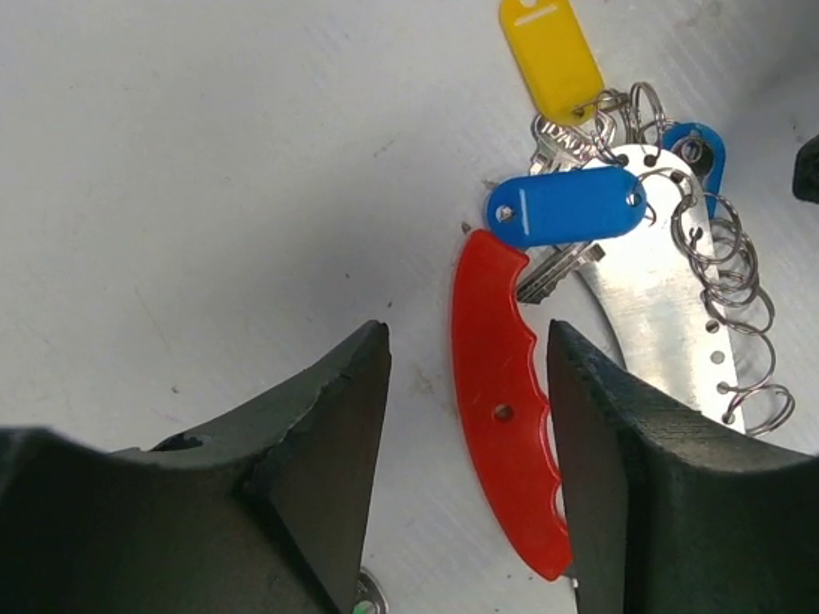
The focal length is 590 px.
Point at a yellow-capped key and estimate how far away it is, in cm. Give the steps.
Position in the image: (544, 35)
Opposite edges: (519, 65), (584, 37)
Apparent size = sqrt((584 - 519)^2 + (65 - 37)^2) = 71 px
Real size: about 2.2 cm
Distance = focal length * real size / apparent size = 590 * 2.2 / 71 = 18.3 cm
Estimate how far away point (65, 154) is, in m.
0.186
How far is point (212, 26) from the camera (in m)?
0.184
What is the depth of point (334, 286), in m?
0.189
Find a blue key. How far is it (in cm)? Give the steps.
Position in the image: (594, 203)
Opposite edges: (486, 217), (645, 198)
Apparent size = sqrt((645 - 486)^2 + (217 - 198)^2) = 160 px
Real size: about 5.0 cm
Distance = focal length * real size / apparent size = 590 * 5.0 / 160 = 18.4 cm
